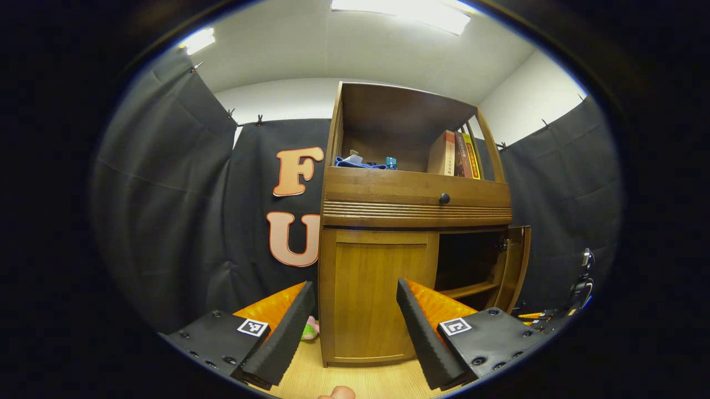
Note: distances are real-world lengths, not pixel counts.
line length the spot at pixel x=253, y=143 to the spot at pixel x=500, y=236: 1.39 meters
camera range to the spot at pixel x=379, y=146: 0.85 meters
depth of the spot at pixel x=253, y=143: 0.98 meters
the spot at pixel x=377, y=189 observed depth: 0.39 meters
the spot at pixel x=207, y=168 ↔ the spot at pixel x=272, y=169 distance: 0.39 meters
